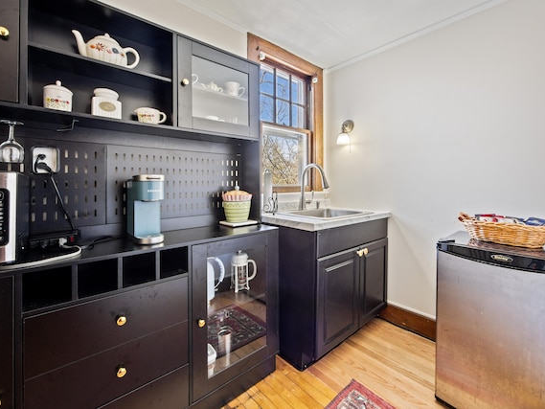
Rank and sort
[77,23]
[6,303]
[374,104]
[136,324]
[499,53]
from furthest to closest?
[374,104] → [499,53] → [77,23] → [136,324] → [6,303]

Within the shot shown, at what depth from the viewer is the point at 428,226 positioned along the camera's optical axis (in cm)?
203

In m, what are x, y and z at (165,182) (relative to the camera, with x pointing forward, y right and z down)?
(1.63, -0.64, -0.13)

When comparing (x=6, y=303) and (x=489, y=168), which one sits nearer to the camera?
(x=6, y=303)

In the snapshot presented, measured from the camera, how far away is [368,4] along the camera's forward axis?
177 centimetres

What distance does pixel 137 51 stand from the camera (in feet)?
5.03

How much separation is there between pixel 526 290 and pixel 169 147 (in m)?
1.97

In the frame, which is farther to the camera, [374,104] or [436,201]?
[374,104]

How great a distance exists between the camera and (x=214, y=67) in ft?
5.14

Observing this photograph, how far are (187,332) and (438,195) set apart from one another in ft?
6.36

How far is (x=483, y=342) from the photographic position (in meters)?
1.24

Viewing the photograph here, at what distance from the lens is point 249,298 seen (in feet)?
5.30

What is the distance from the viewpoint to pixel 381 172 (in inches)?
90.9

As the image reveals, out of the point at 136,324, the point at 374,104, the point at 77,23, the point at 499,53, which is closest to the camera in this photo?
the point at 136,324

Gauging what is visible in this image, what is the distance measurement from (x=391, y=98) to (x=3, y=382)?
2.75 meters

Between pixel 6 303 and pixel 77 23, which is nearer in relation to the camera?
pixel 6 303

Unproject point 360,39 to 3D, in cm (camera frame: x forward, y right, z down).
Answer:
(219, 75, -138)

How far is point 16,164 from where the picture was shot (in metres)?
1.24

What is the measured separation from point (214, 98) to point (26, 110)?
2.74 feet

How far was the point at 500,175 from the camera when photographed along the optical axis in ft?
5.52

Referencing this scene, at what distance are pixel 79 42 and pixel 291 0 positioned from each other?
1282mm

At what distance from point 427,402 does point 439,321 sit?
0.45 metres

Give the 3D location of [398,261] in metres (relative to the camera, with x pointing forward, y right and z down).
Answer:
(2.21, 1.08, 0.49)
